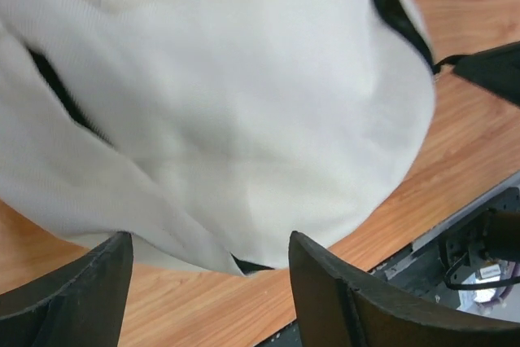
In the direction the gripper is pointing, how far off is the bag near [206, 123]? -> 2.5 in
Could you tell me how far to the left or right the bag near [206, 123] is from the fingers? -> 0.1 in left
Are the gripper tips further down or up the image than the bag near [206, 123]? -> down
